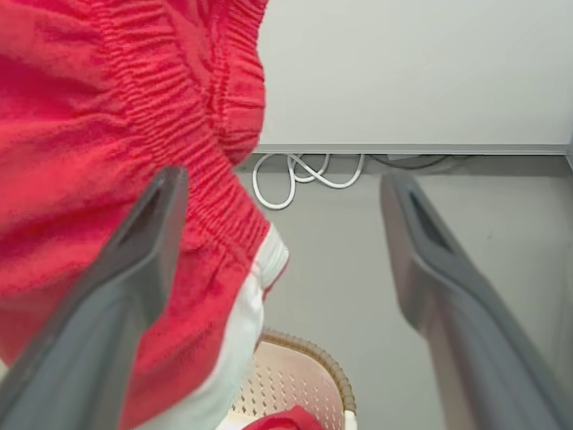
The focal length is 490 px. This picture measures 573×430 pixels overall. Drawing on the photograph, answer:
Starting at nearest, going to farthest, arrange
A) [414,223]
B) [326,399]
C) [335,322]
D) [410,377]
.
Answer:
[414,223], [326,399], [410,377], [335,322]

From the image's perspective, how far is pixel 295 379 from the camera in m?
0.491

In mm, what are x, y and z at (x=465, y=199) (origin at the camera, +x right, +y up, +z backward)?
(287, 26, -788)

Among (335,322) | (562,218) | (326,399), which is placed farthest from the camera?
(562,218)

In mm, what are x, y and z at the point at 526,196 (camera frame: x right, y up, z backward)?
(381, 30, -775)

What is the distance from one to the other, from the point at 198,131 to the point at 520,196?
2.499ft

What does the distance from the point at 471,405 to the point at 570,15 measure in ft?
2.264

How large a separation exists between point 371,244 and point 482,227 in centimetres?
17.1

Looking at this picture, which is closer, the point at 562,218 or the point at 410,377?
the point at 410,377

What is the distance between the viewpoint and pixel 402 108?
2.420ft

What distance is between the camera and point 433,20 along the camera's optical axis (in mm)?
633

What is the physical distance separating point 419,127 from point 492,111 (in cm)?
10.9

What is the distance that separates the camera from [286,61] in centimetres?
71.6

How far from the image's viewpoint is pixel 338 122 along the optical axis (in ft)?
2.552

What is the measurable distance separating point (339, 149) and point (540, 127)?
0.309 meters

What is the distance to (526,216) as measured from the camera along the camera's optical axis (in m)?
0.746

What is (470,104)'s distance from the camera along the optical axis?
2.337 feet

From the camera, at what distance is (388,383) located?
0.590m

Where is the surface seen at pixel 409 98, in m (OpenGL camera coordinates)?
(0.184, 0.176, -0.723)

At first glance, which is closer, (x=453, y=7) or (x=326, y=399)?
(x=326, y=399)

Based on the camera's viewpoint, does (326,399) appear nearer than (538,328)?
Yes

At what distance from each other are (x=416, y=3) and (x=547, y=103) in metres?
0.247

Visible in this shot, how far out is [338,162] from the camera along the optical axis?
0.890 metres
